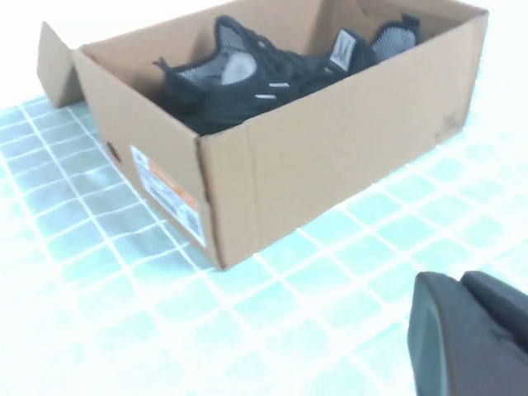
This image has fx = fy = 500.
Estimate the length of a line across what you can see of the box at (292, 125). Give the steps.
Real size ≈ 36.4 cm
Opposite edges: (107, 149), (468, 104)
Apparent size = √((468 − 107)² + (149 − 104)²) = 364 px
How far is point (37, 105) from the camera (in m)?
0.65
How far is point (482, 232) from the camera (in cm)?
41.3
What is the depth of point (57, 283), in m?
0.40
